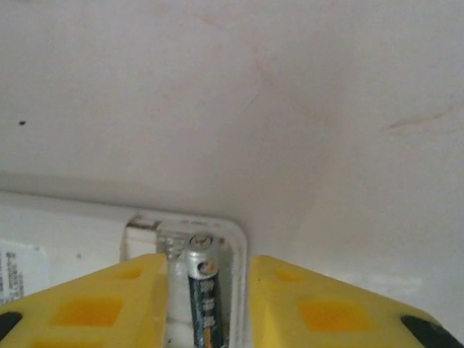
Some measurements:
Prompt: How far above or below the gripper's pointing line is the battery at <206, 306> in the wrist camera image in millimetres?
Response: down: 24

Prompt: How far forward, along the gripper's axis, is the battery at <206, 306> from the tips of the jaws in millimetres? Number only.
Response: 11

